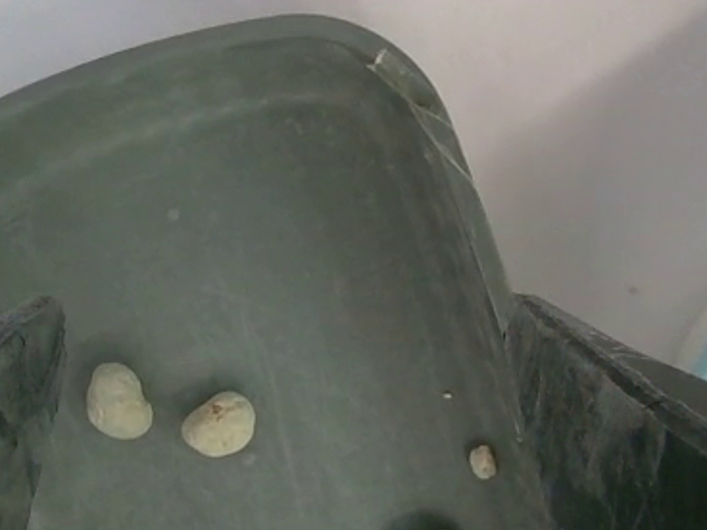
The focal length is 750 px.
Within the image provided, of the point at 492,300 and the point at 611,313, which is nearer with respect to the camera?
the point at 492,300

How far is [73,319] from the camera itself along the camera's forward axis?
0.348 meters

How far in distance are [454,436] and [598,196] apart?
0.124m

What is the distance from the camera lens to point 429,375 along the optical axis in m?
0.343

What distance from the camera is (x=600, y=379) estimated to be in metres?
0.108

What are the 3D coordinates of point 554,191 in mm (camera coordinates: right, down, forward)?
(88, -33, 334)

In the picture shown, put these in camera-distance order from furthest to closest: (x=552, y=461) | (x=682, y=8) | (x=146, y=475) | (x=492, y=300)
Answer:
(x=146, y=475) > (x=682, y=8) > (x=492, y=300) > (x=552, y=461)

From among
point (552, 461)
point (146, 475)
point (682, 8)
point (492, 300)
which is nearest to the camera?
point (552, 461)

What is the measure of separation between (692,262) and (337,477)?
0.184m

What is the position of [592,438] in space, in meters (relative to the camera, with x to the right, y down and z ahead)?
(0.034, 0.025, 0.112)

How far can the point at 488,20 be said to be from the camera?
1.077 ft

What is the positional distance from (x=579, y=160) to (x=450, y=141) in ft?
0.283

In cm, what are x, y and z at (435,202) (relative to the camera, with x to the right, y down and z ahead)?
(3.6, -2.8, 33.5)

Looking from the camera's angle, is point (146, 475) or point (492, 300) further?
point (146, 475)

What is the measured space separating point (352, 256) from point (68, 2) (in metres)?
0.179

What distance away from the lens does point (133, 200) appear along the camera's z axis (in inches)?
13.41

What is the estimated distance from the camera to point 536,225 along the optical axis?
336 millimetres

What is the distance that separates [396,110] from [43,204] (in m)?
0.170

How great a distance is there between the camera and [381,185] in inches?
13.23

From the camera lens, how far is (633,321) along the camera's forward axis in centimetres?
33.8

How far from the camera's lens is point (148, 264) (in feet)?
1.127

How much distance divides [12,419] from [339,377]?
23.3 cm

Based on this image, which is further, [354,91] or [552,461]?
[354,91]
